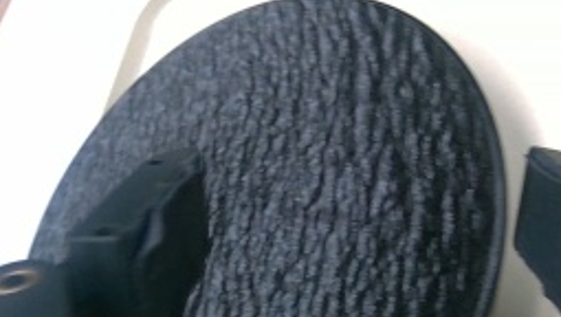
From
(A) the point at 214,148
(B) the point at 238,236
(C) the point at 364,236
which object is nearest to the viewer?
(C) the point at 364,236

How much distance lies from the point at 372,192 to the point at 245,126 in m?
0.071

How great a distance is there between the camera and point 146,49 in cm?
30.7

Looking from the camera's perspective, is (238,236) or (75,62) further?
(75,62)

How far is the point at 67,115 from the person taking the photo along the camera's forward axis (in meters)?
0.342

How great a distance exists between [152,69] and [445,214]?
6.82 inches

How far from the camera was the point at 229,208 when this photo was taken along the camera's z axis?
18.4 centimetres

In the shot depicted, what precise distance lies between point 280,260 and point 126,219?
0.085 meters

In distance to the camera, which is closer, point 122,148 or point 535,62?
point 535,62

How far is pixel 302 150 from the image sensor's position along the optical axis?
17.9 centimetres

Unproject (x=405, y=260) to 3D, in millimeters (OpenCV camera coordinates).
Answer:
(37, 30, 135)

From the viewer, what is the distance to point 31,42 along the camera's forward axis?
0.441 m

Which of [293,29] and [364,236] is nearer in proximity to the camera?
[364,236]

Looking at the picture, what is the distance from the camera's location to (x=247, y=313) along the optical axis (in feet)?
0.514

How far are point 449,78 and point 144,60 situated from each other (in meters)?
0.203

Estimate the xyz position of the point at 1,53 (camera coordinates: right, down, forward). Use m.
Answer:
(-0.251, -0.093, 0.469)

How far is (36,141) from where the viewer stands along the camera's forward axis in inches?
13.69

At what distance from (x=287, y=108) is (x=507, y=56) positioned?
0.086m

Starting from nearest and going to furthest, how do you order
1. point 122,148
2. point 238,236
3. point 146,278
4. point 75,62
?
point 146,278 → point 238,236 → point 122,148 → point 75,62

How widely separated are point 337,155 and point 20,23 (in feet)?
1.393

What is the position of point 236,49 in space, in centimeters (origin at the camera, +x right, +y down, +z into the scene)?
(-1.9, -5.0, 22.8)

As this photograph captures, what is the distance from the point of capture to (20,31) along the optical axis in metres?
0.470

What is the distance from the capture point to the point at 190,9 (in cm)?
31.3
